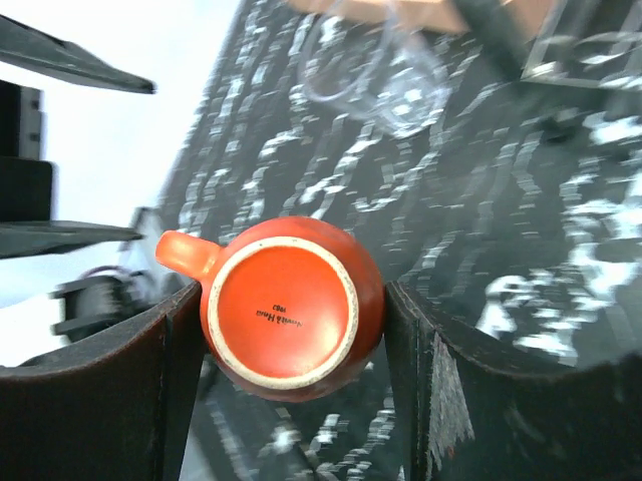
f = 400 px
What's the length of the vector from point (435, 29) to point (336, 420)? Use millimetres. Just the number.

336

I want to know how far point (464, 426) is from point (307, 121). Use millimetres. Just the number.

398

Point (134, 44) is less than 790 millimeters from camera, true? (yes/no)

Yes.

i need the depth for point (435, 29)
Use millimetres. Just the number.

329

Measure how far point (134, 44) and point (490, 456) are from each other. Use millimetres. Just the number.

706

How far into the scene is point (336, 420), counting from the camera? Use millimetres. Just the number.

321

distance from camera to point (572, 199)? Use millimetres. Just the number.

232

